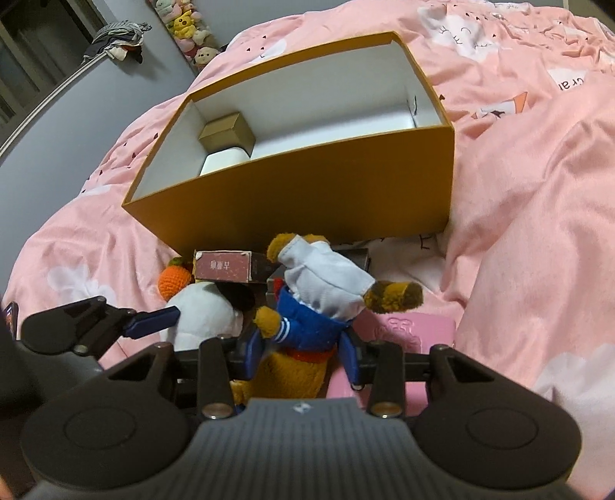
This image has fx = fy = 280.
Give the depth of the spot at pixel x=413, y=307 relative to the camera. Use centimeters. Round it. 12 cm.
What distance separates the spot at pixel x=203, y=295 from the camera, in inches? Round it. 9 in.
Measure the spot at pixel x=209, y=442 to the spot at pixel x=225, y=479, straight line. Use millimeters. 10 mm.
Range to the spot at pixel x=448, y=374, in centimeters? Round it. 7 cm.
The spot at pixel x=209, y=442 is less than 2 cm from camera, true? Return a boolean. False
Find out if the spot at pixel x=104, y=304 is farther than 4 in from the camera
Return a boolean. True
